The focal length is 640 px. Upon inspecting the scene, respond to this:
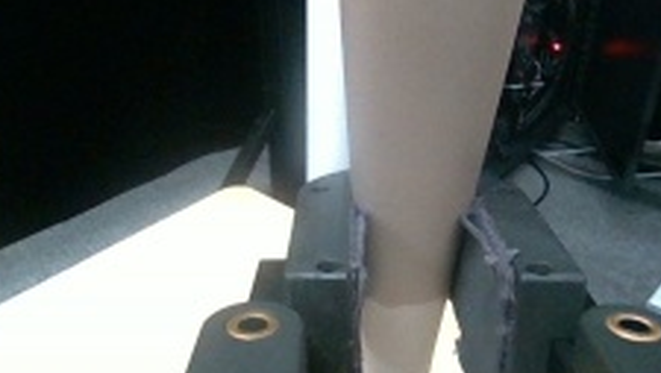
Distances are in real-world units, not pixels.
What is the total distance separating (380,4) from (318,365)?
4.4 cm

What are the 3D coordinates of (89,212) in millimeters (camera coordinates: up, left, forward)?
(-75, 674, 1796)

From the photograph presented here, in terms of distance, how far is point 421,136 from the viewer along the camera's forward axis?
0.081m

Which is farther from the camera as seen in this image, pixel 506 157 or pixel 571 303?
pixel 506 157

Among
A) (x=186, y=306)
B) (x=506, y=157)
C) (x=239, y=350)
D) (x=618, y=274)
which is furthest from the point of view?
(x=506, y=157)

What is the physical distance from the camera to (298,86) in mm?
1517

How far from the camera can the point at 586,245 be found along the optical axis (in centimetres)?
160.0

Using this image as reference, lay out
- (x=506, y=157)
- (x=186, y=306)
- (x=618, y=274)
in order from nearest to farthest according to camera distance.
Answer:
1. (x=186, y=306)
2. (x=618, y=274)
3. (x=506, y=157)

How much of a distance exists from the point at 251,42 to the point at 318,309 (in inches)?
75.61

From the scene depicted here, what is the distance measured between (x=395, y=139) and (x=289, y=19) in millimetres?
1392

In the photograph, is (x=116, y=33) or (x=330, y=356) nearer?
(x=330, y=356)

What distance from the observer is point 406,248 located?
0.092 m

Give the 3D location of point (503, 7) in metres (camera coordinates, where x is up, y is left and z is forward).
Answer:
(0.020, -0.019, 0.071)

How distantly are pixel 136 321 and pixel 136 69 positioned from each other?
4.151ft

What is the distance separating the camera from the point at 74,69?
5.072 ft

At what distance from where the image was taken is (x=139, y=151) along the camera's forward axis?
179.2 cm

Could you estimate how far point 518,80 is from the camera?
188.0cm

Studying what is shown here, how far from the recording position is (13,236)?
1.605 metres

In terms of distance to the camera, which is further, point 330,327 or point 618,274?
point 618,274

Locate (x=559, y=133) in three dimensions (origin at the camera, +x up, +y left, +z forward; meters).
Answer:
(0.178, -0.775, 2.142)

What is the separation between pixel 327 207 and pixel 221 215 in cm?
58.3

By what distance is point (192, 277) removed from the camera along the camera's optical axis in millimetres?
580
